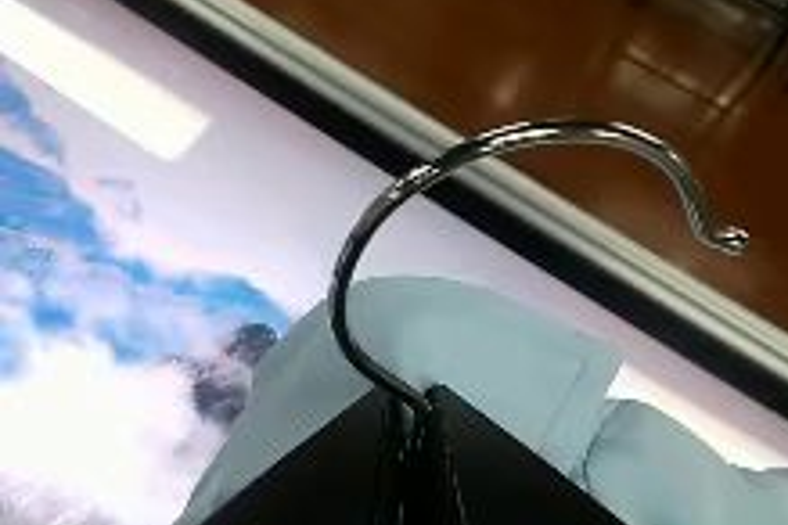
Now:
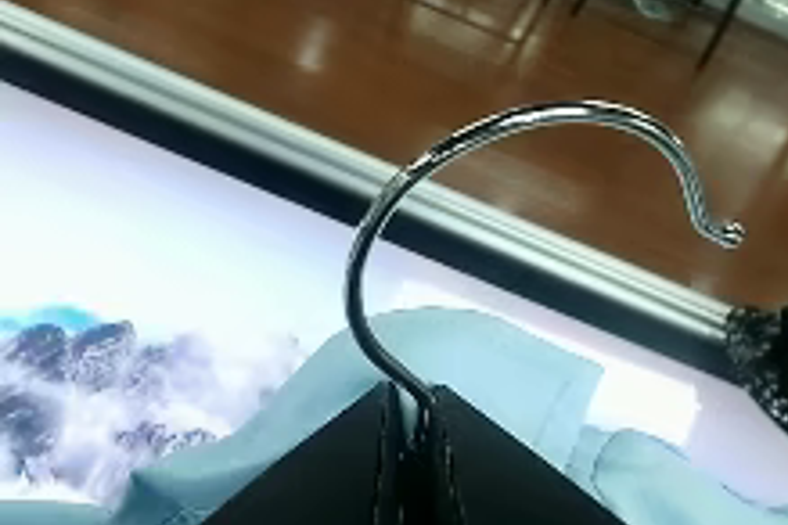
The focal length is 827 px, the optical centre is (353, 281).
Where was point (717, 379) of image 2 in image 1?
out of view
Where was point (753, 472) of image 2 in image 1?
out of view
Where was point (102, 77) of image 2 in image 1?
[327, 89]
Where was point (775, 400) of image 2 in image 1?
out of view
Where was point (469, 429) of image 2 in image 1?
on the gripper
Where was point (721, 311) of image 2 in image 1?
out of view
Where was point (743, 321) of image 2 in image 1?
out of view
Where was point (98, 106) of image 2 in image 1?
[319, 115]
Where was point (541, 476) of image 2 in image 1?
on the gripper
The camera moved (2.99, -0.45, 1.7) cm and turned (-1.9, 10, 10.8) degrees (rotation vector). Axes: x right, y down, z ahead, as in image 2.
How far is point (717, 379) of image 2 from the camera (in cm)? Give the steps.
Same point in image 1: out of view, so can't triangulate
Estimated depth ≈ 89.8 cm
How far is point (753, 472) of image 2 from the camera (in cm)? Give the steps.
Same point in image 1: out of view, so can't triangulate
Estimated depth ≈ 82.6 cm
